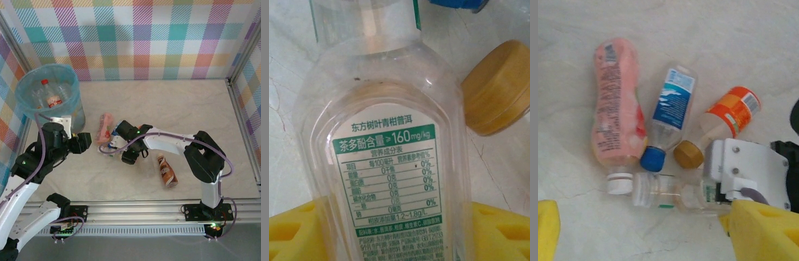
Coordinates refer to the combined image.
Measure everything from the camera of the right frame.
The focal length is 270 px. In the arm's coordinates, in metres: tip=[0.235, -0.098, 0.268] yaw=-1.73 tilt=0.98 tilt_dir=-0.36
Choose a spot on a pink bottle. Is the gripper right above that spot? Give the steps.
Pink bottle: pixel (614, 108)
Spot straight below the gripper: (581, 245)
Error right in the picture ~ 0.020 m
Error up in the picture ~ 0.147 m
Picture right, in the arm's axes = (cos(yaw), sin(yaw)) = (cos(-1.73), sin(-1.73)) = (-0.159, -0.987)
Picture up, in the arm's axes = (-sin(yaw), cos(yaw)) = (0.987, -0.159)
Move = error right * picture right + error up * picture up = 0.020 * (-0.159, -0.987) + 0.147 * (0.987, -0.159) = (0.142, -0.043) m
New position = tip + move = (0.235, -0.098) + (0.142, -0.043) = (0.377, -0.141) m
Distance to move = sqrt(0.142**2 + (-0.043)**2) = 0.148 m
Lined up (within 0.02 m)? 0.148 >= 0.02, so no
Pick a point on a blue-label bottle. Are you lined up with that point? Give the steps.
Blue-label bottle: pixel (673, 105)
Spot straight below the gripper: (581, 245)
Error right in the picture ~ 0.099 m
Error up in the picture ~ 0.166 m
Picture right, in the arm's axes = (cos(yaw), sin(yaw)) = (cos(-1.73), sin(-1.73)) = (-0.159, -0.987)
Picture up, in the arm's axes = (-sin(yaw), cos(yaw)) = (0.987, -0.159)
Move = error right * picture right + error up * picture up = 0.099 * (-0.159, -0.987) + 0.166 * (0.987, -0.159) = (0.148, -0.124) m
New position = tip + move = (0.235, -0.098) + (0.148, -0.124) = (0.383, -0.222) m
Distance to move = sqrt(0.148**2 + (-0.124)**2) = 0.193 m
Lined up (within 0.02 m)? 0.193 >= 0.02, so no
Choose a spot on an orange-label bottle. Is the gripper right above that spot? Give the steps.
Orange-label bottle: pixel (729, 114)
Spot straight below the gripper: (581, 245)
Error right in the picture ~ 0.181 m
Error up in the picture ~ 0.161 m
Picture right, in the arm's axes = (cos(yaw), sin(yaw)) = (cos(-1.73), sin(-1.73)) = (-0.159, -0.987)
Picture up, in the arm's axes = (-sin(yaw), cos(yaw)) = (0.987, -0.159)
Move = error right * picture right + error up * picture up = 0.181 * (-0.159, -0.987) + 0.161 * (0.987, -0.159) = (0.130, -0.204) m
New position = tip + move = (0.235, -0.098) + (0.130, -0.204) = (0.365, -0.302) m
Distance to move = sqrt(0.130**2 + (-0.204)**2) = 0.242 m
Lined up (within 0.02 m)? 0.242 >= 0.02, so no
